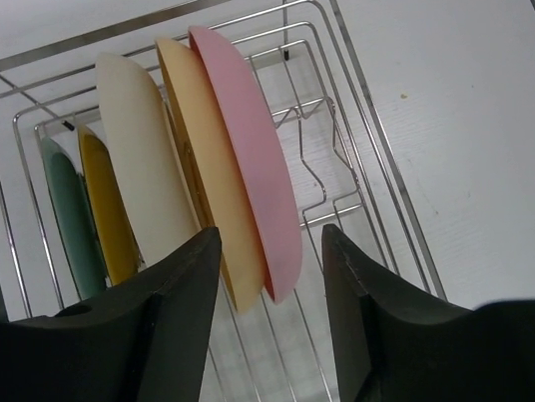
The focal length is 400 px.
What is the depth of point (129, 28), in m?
0.299
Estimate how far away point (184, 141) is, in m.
0.199
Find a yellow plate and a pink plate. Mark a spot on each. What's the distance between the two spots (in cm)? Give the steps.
Yellow plate: at (204, 146), depth ≈ 18.8 cm
Pink plate: at (239, 96), depth ≈ 19.7 cm
Offset in the image plane ≈ 3.0 cm
Depth offset = 19.7 - 18.8 = 0.9 cm
Total distance = sqrt(offset in the image plane^2 + depth offset^2) = sqrt(3.0^2 + 0.9^2) = 3.1 cm
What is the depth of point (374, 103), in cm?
40.4
